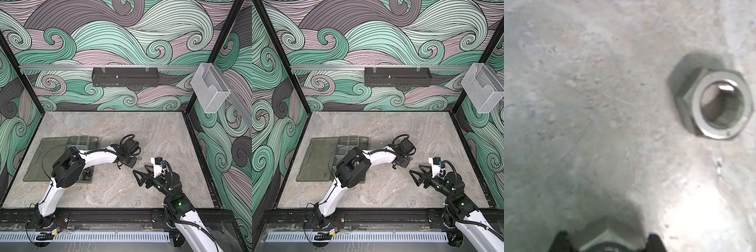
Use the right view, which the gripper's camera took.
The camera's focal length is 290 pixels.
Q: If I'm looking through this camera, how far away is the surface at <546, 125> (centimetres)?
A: The camera is 9.5 cm from the surface at <546, 125>.
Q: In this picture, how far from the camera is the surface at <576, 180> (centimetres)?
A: I'd say 10.0 cm.
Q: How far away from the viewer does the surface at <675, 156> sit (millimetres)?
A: The depth is 105 mm.
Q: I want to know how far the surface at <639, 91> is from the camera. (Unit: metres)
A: Approximately 0.099 m.
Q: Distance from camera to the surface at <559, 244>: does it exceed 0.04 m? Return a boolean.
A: true
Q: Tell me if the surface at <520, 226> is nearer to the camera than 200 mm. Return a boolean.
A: true
